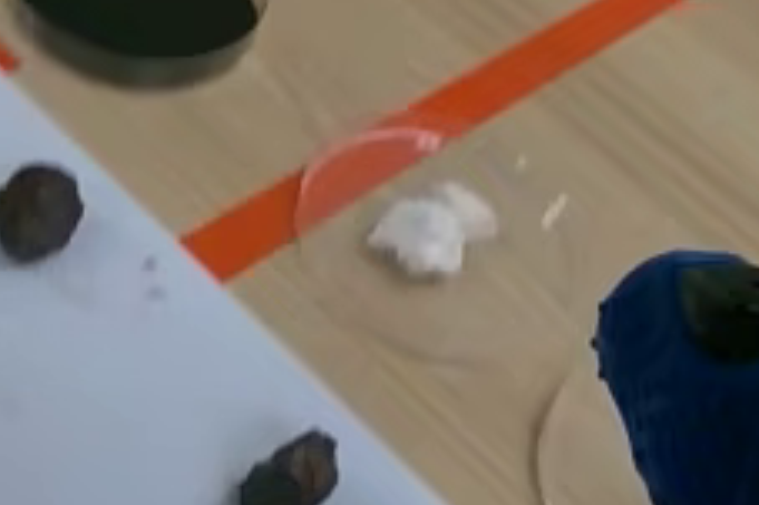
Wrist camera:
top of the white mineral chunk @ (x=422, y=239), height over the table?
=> Roughly 1.6 centimetres.
